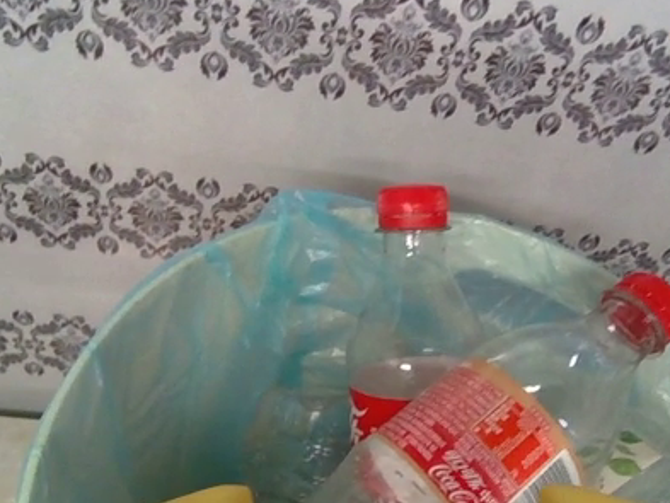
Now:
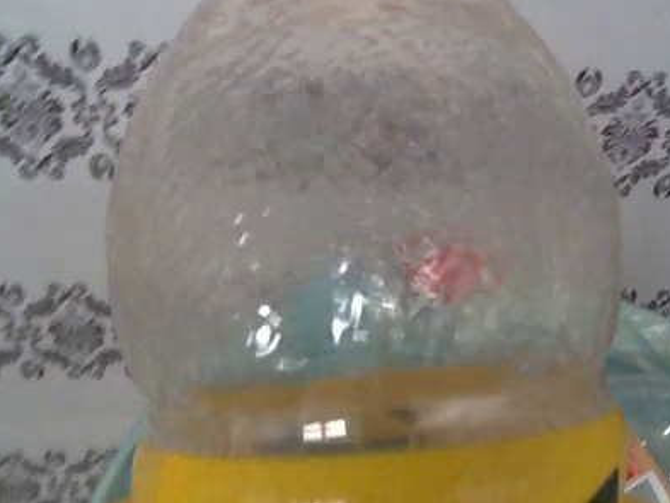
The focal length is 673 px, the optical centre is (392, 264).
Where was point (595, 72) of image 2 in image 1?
[599, 20]
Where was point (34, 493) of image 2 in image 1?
[1, 346]
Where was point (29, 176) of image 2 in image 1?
[15, 42]
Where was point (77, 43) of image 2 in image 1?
out of view
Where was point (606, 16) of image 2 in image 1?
out of view
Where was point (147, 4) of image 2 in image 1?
out of view
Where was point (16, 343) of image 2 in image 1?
out of view
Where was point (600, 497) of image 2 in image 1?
on the gripper
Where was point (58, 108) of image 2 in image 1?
out of view
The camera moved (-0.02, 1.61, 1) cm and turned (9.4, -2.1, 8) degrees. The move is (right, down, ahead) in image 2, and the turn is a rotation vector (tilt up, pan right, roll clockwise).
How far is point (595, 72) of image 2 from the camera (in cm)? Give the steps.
Match in image 1: (599, 20)
Lens distortion: small
Without the rotation = (599, 20) rotated by (-9.4, 2.1, -8) degrees = (588, 110)
Shift in y = 110 - 72 = 38 px
Pixels from centre = 110 - 264 = -154 px
Depth = (focal length · move down - pixels from centre · move ahead) / shift = (673 · 1.61 - (-154) · 1) / 38 = (1083.53 - (-154)) / 38 = 1237.53 / 38 = 32.6 cm
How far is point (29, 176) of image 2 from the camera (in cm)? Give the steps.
Match in image 1: (15, 42)
Lens distortion: small
Without the rotation = (15, 42) rotated by (-9.4, 2.1, -8) degrees = (40, 211)
Shift in y = 211 - 176 = 35 px
Pixels from centre = 211 - 264 = -53 px
Depth = (focal length · move down - pixels from centre · move ahead) / shift = (673 · 1.61 - (-53) · 1) / 35 = (1083.53 - (-53)) / 35 = 1136.53 / 35 = 32.5 cm
